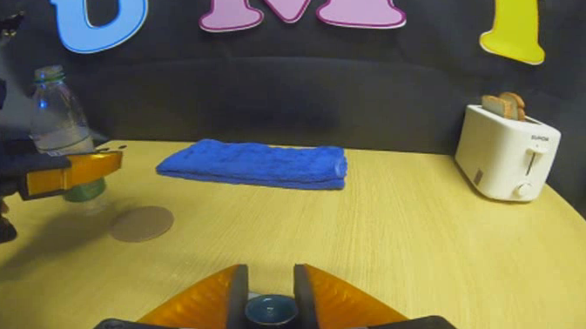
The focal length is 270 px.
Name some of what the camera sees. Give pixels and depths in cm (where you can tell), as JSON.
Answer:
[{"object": "wooden table", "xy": [424, 239], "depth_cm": 30.1}, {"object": "white toaster", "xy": [507, 154]}, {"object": "round brown coaster", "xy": [141, 224], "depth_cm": 32.4}, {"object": "folded blue towel", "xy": [255, 163], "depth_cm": 49.0}, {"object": "small dark teacup lid", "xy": [270, 309], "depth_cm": 10.5}]

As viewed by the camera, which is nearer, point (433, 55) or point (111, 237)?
point (111, 237)

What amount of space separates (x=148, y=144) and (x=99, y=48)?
342mm

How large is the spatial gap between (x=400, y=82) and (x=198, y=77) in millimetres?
410

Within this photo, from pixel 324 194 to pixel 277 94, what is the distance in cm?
24.8

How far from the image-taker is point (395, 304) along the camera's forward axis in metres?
0.208

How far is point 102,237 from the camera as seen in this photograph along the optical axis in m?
0.286

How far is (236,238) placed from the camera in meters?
0.312

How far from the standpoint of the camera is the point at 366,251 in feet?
0.944

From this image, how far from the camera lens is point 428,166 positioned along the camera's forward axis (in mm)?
519

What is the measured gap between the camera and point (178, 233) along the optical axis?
0.313 metres

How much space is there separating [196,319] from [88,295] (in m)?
0.239

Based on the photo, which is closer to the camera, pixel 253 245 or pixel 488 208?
pixel 253 245

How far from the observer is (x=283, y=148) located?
554mm

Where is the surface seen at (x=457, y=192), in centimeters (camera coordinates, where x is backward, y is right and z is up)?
(-41.4, 31.1, -5.2)

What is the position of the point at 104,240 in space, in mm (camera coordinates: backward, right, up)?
(-280, -262, -117)

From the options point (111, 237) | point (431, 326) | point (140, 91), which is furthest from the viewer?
point (140, 91)

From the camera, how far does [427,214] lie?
0.356 meters
